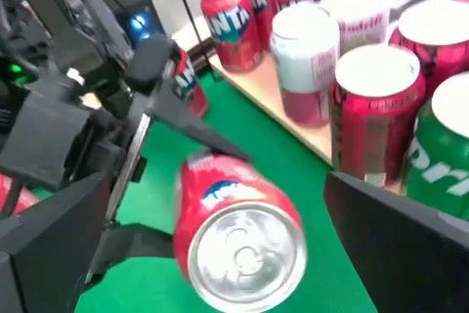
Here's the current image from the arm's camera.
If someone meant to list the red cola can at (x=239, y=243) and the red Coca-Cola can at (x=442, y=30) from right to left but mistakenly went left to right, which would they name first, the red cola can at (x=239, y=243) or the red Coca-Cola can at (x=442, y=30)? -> the red cola can
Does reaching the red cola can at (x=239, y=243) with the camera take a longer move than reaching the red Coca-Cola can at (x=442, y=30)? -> no
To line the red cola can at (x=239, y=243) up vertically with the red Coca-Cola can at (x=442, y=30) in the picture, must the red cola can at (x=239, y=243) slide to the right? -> yes
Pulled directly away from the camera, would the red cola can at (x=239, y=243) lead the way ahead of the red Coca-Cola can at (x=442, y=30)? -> no
